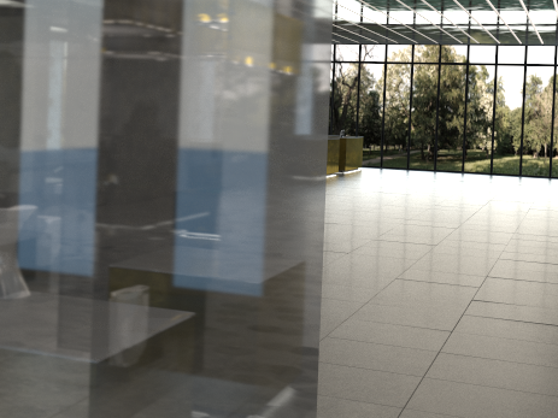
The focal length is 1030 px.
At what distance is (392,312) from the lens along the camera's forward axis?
13684 mm

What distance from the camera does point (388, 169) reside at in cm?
5028

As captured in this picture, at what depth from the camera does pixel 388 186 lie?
38.1m

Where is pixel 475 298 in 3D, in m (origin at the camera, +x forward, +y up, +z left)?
(15.23, -1.20, -2.63)

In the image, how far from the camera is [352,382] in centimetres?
1001

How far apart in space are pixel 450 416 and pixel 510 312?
5.36 m

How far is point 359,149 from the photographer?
157ft

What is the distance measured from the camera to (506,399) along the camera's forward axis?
990cm

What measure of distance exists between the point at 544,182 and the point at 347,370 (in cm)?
3650

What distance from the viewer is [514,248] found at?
21.4 m

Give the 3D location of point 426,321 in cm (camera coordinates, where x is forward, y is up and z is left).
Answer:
(1328, -134, -172)

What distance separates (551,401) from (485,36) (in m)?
36.0

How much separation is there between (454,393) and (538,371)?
4.90ft

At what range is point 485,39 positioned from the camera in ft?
150

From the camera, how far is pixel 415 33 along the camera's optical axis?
4323 centimetres

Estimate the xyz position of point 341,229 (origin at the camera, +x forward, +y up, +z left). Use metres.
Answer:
(23.02, -0.41, -1.28)
